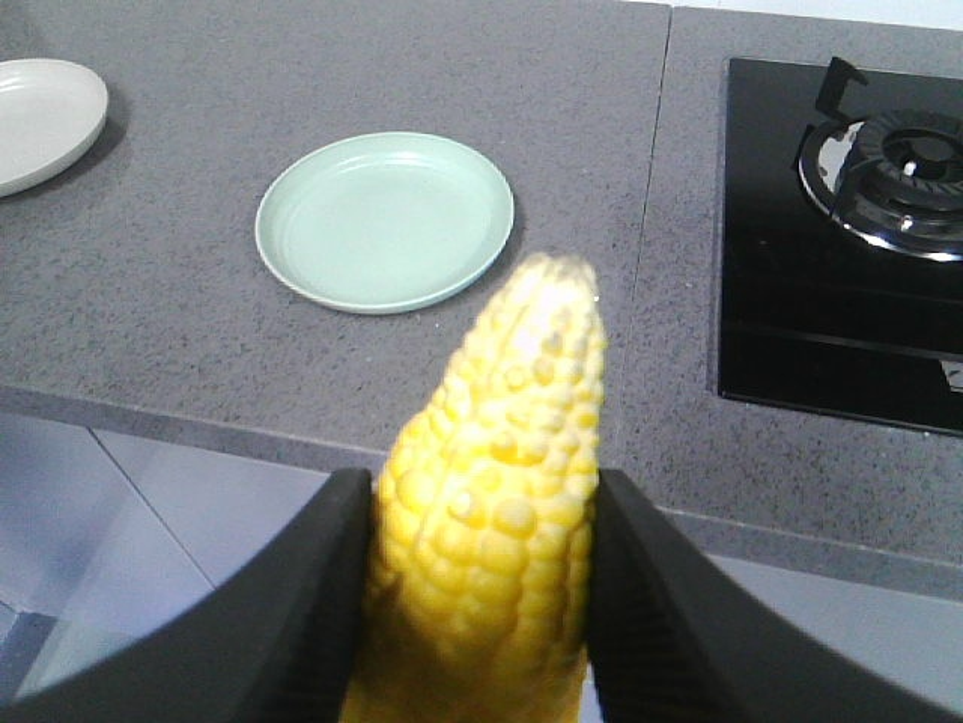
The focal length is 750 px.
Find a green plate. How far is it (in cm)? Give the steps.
Position in the image: (382, 222)
Endpoints: (255, 232), (512, 213)
Span in the image = √((512 - 255)² + (232 - 213)²) = 258 px
Real span ≈ 20.2 cm
Distance from the camera = focal length × real span / span in the image = 750 × 20.2 / 258 = 58.7 cm
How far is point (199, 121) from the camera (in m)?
0.723
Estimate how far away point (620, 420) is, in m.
0.498
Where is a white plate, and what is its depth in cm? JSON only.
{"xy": [51, 98], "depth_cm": 73.8}
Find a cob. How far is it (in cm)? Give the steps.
Position in the image: (476, 594)
Endpoints: (378, 484), (592, 497)
Span in the image = √((592 - 378)² + (497 - 484)²) = 214 px
Real span ≈ 3.2 cm
Distance from the camera = focal length × real span / span in the image = 750 × 3.2 / 214 = 11.2 cm
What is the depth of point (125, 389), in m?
0.529
